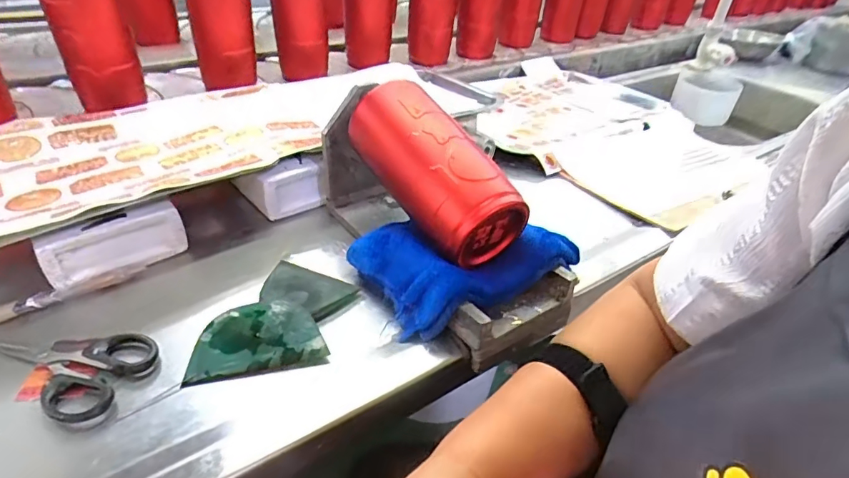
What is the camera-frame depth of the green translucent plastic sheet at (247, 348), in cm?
35.6
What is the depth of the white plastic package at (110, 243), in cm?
41.0
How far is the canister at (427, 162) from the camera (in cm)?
40.4
